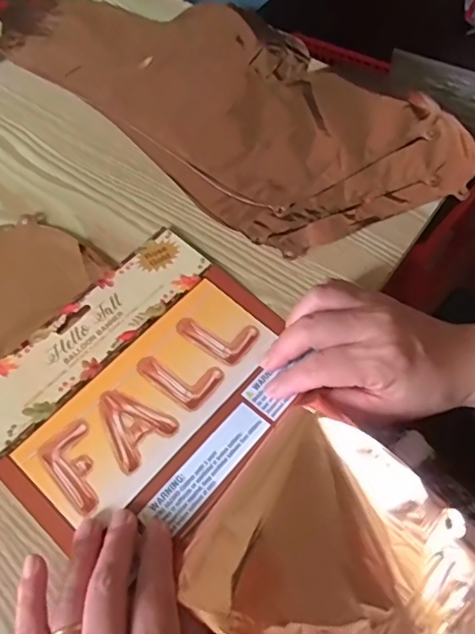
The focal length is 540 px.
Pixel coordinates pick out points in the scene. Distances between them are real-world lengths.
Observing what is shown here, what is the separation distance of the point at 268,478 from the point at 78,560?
4.24 inches

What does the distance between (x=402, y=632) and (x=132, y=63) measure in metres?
0.502

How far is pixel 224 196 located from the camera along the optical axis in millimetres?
430

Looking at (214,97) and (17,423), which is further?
(214,97)

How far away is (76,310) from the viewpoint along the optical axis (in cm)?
38.0

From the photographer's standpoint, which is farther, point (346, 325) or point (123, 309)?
point (123, 309)

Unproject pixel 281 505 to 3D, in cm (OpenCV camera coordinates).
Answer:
(2.4, 10.3, 30.2)

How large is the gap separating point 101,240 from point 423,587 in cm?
31.1

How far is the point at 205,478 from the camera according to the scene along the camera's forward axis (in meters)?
0.326

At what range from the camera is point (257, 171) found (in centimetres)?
44.1

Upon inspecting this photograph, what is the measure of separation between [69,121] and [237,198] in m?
0.176

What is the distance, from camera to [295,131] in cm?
46.0

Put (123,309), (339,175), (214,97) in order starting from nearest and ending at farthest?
(123,309), (339,175), (214,97)

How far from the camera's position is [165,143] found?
46.3cm

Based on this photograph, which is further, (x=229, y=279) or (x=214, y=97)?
(x=214, y=97)

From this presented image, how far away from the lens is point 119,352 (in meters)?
0.367

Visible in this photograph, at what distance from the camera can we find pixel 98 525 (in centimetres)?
31.3

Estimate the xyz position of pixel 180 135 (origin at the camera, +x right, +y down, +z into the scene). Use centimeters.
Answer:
(-4.9, -15.8, 46.8)

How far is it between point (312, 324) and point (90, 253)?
183mm

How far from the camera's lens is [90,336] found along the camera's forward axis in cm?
37.2

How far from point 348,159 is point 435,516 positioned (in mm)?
279

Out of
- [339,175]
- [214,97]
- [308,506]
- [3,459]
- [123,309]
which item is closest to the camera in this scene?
[308,506]

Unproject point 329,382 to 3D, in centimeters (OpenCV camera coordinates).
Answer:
(5.4, 3.8, 31.7)
